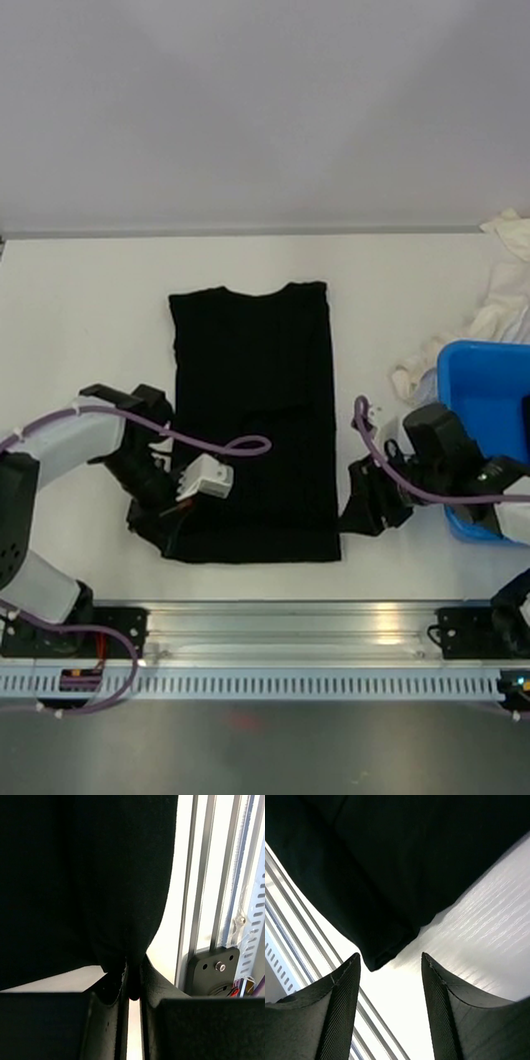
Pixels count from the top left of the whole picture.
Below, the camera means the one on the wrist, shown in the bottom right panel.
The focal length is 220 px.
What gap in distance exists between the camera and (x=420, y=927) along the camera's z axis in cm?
19.6

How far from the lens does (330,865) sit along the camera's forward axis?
19.9cm

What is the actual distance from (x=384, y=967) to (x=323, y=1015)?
153 millimetres

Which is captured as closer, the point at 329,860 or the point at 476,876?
the point at 476,876

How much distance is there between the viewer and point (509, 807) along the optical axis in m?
0.146

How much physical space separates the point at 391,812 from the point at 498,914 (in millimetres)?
124

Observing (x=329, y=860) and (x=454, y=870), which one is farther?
(x=329, y=860)

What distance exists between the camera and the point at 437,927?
0.620 ft

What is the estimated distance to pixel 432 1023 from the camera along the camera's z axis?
4.57 inches

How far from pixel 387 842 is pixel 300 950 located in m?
0.189

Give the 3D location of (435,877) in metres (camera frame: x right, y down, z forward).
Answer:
(0.032, -0.041, 0.179)

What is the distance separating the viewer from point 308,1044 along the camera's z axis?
61 mm

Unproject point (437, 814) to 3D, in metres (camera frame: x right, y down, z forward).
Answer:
(0.031, -0.089, 0.170)

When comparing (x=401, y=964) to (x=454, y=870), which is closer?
(x=454, y=870)

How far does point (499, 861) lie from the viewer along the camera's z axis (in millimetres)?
158

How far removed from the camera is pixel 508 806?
0.480 ft

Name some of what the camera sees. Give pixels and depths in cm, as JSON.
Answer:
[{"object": "rail", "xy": [301, 933], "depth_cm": 28.4}]

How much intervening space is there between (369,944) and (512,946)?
11.5cm
